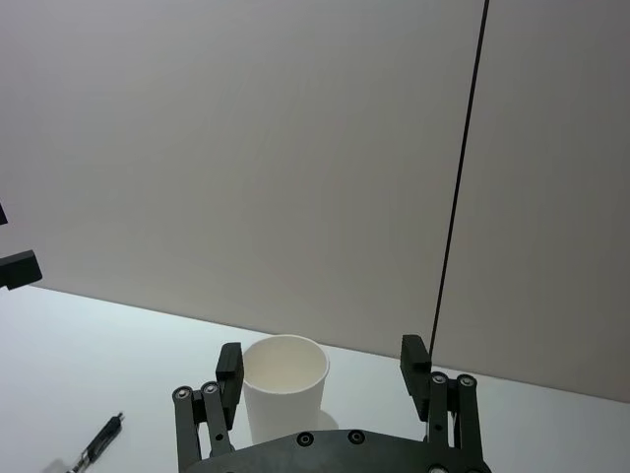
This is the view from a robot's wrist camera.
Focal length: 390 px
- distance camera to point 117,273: 64 cm
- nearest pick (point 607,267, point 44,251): point 607,267
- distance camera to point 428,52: 41 cm
